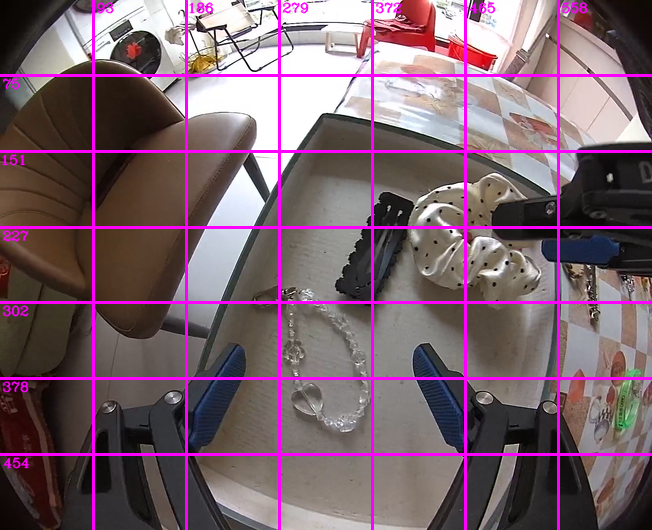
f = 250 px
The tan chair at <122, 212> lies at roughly 35.8 centimeters from the camera.
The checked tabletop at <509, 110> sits 22.4 centimeters from the camera.
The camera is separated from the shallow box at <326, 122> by 17.6 centimeters.
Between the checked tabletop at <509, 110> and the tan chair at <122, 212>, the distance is 68.1 centimeters.
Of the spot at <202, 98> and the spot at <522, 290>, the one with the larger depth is the spot at <202, 98>.
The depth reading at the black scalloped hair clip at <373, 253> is 16.1 centimeters.
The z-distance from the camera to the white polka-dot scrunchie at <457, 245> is 14.1 centimeters.
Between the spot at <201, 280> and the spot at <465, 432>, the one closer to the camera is the spot at <465, 432>.
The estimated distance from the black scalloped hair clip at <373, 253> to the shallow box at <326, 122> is 11.5 centimeters.
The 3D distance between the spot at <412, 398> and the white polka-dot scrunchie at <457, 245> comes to 9.9 centimeters.
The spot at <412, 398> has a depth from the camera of 13.8 centimeters.
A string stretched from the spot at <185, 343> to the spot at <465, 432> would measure 87.5 centimeters.
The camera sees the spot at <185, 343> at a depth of 73.5 centimeters.
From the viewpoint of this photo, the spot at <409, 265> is 16.3 centimeters away.
